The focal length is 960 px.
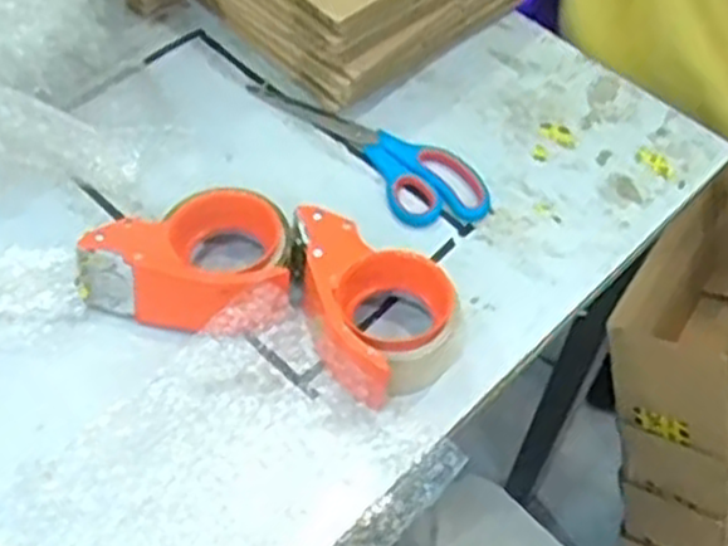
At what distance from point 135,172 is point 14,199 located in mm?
98

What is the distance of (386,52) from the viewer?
79.3cm

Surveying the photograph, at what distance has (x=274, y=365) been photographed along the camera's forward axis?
2.180 ft

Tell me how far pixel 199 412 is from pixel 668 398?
38.4cm

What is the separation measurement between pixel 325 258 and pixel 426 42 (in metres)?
0.266

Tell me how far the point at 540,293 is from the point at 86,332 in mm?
335

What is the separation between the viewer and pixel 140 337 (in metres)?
0.676

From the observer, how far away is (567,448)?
141.0cm

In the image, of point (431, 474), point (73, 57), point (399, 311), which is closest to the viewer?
point (431, 474)

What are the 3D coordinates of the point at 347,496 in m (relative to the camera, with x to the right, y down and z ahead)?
(-0.011, 0.145, 0.624)

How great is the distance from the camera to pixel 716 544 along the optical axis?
0.889 metres

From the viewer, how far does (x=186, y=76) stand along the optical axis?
0.832 metres

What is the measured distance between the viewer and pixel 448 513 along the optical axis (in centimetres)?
70.1

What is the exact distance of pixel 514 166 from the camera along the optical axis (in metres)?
0.800

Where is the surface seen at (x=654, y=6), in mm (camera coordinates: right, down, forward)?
(260, -238, 858)

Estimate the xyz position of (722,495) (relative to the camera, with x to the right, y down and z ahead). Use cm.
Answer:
(31.0, 19.2, 83.2)

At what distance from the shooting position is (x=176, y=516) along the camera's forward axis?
610 mm

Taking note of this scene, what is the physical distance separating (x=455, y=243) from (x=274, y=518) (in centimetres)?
26.1

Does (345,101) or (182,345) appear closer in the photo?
(182,345)

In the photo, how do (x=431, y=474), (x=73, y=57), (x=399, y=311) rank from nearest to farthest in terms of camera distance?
(x=431, y=474) < (x=399, y=311) < (x=73, y=57)

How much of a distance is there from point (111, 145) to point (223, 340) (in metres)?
0.204

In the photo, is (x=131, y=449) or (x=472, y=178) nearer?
(x=131, y=449)

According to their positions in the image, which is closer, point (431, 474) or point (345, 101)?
point (431, 474)
